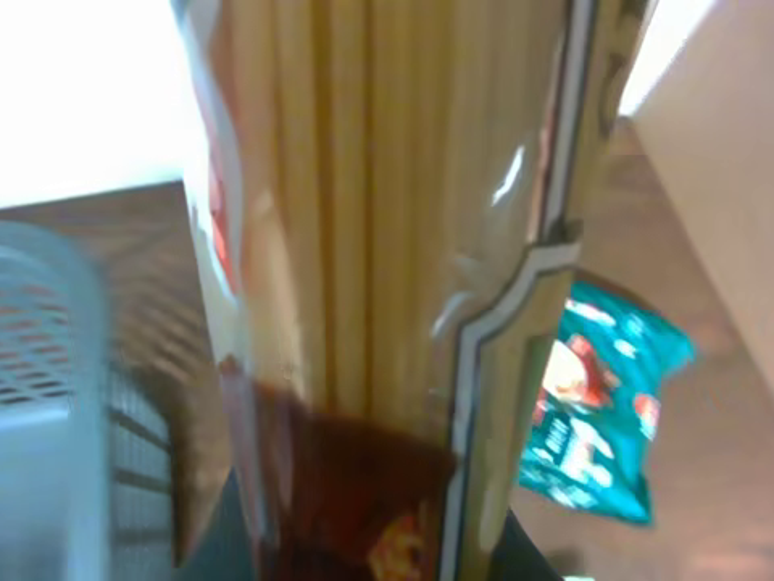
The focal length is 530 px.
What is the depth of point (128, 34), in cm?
44.4
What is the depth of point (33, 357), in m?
0.405
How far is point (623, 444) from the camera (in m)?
0.462
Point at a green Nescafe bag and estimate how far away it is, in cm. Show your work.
Pixel: (620, 347)
Endpoints: (581, 508), (634, 305)
Size in pixels = sqrt((634 - 581)**2 + (508 - 305)**2) = 210 px
Real size ~ 19.8 cm
Distance = focal length * real size / size in pixels = 530 * 19.8 / 210 = 50.0 cm
